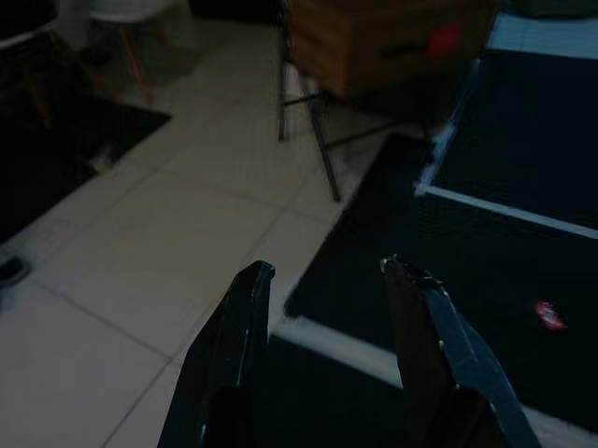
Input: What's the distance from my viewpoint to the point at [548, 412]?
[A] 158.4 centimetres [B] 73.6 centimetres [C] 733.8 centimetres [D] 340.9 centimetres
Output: [B]
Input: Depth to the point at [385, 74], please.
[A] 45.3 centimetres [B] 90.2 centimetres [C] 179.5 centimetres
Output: [B]
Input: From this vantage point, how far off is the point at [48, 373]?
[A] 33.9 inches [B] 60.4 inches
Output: [A]
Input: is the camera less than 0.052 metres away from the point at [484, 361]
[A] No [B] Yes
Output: [A]
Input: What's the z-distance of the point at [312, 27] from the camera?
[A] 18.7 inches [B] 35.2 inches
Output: [B]
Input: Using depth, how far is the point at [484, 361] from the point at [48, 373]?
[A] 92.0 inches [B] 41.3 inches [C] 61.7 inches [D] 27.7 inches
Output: [B]
